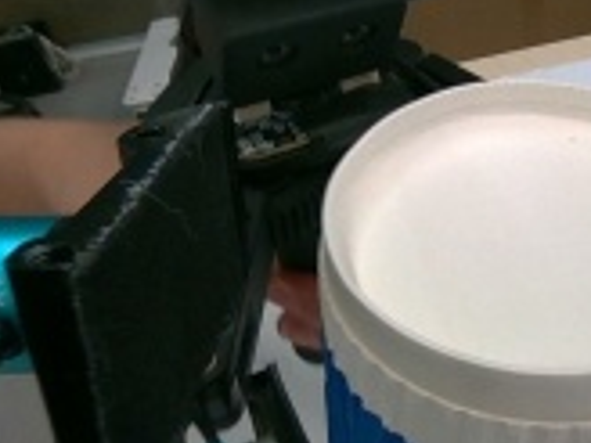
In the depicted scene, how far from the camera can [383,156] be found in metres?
0.112

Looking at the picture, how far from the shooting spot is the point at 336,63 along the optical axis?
181mm

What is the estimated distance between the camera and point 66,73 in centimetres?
224.8

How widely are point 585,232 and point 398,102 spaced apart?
9.3 centimetres

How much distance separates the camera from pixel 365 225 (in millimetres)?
106

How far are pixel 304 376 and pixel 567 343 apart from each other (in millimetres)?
257

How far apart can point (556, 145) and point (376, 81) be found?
0.281 ft

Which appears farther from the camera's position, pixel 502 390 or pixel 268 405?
pixel 268 405

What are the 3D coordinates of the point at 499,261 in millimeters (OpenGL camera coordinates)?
(26, -5, -98)

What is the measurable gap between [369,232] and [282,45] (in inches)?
2.92

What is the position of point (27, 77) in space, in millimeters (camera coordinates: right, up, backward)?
(-675, 378, -2217)

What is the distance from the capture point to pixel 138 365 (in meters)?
0.079

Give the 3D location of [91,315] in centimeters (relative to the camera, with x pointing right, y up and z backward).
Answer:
(-1.6, -0.8, -7.2)

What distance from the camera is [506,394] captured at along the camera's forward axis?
3.29 inches

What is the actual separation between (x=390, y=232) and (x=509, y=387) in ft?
0.096

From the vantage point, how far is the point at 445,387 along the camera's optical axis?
8.8cm

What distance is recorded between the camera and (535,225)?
0.101m

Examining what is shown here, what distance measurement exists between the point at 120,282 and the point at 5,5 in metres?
2.287

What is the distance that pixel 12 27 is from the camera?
7.262ft
